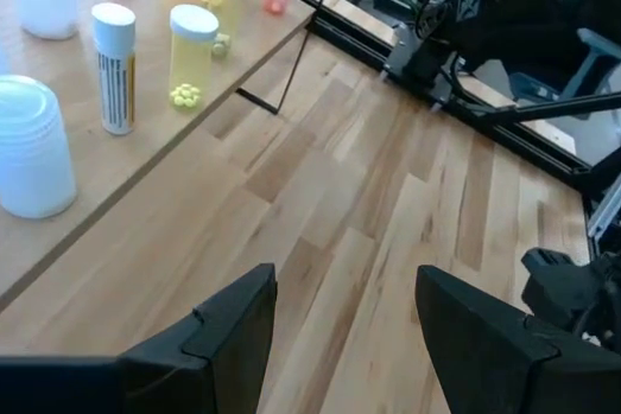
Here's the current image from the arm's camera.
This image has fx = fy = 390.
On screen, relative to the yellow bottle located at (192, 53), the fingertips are lower.
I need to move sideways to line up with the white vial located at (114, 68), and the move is 11.4cm to the left.
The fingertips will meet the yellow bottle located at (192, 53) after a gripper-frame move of 8.9cm to the left, 6.9cm up and 16.1cm forward.
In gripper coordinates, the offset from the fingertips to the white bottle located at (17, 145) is 12.7cm to the left, 3.1cm up and 5.1cm forward.
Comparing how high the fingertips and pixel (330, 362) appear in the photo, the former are higher.
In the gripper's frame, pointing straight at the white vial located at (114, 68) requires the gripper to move up.
